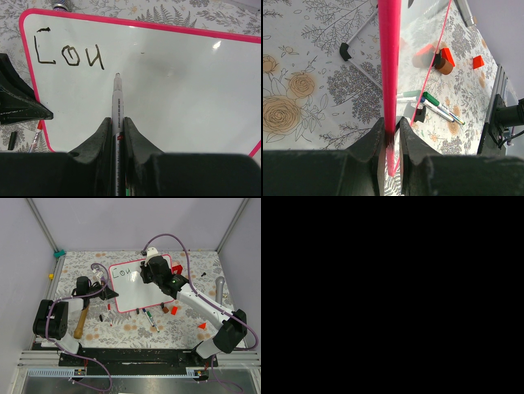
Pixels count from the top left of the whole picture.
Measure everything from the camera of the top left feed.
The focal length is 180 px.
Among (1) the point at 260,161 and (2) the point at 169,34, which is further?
(1) the point at 260,161

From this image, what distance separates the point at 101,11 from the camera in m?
0.462

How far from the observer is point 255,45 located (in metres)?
0.192

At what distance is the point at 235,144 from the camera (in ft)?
0.881

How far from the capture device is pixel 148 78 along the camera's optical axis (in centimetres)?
23.1

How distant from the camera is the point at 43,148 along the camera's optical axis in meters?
0.384

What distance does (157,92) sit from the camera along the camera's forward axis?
240mm

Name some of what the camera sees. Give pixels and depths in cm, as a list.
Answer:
- whiteboard [188, 94]: 23.4 cm
- lettering [70, 55]: 23.0 cm
- white-barrelled marker [118, 102]: 13.6 cm

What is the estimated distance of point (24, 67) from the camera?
433 millimetres

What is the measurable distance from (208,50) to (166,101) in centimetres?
8.1

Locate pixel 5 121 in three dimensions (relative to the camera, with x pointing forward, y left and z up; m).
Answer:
(0.267, 0.200, -0.038)

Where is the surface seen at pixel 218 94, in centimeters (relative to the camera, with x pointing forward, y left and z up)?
(22.8, -11.0, 0.4)

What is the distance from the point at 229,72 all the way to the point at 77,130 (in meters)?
0.244

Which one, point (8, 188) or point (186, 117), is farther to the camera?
point (186, 117)

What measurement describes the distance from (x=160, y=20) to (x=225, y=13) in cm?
15.9

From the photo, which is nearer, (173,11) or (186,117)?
(186,117)

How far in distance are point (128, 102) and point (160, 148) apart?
103 millimetres

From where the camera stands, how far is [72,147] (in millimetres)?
331
